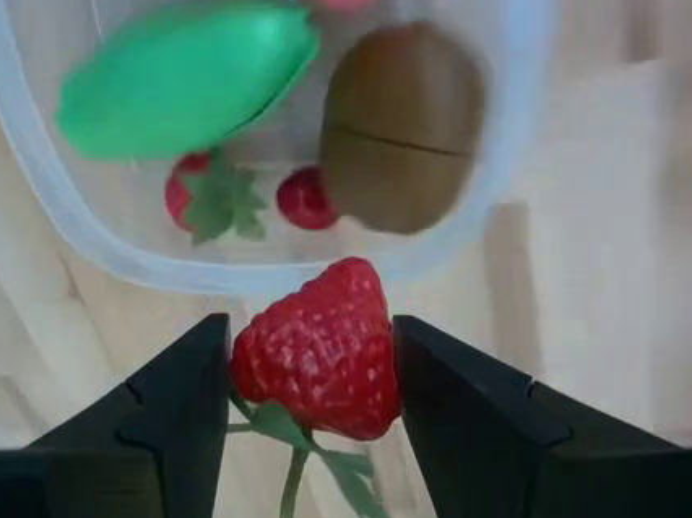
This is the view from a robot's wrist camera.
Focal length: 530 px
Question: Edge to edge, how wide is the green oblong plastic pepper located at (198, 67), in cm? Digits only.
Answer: 4.8

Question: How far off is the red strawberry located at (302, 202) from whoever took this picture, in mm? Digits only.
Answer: 212

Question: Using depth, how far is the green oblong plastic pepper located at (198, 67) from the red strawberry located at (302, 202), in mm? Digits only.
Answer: 68

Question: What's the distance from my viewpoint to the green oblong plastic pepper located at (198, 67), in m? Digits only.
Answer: 0.171

